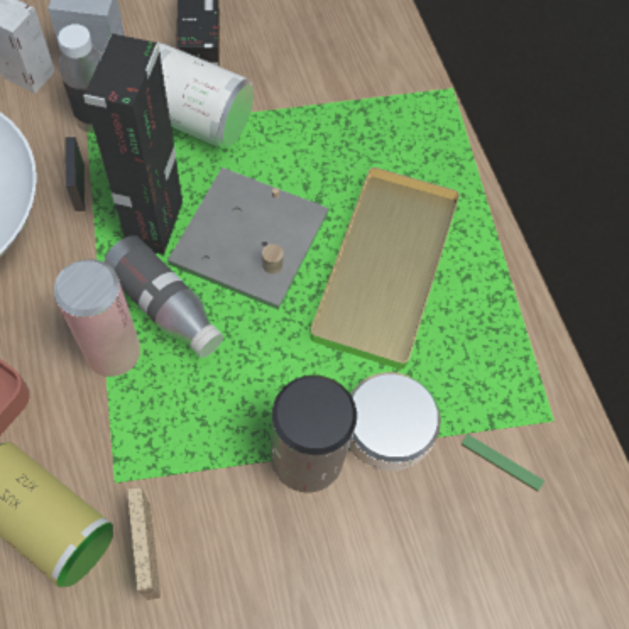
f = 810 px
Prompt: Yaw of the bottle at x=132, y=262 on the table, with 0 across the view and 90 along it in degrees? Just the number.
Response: 46

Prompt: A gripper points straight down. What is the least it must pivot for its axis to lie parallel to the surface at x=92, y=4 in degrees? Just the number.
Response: 89

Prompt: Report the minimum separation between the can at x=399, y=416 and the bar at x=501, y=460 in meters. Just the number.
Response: 0.025

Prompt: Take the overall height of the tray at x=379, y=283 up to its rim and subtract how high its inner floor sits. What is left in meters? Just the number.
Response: 0.014

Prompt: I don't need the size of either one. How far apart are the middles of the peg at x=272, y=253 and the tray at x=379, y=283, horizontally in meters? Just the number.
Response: 0.113

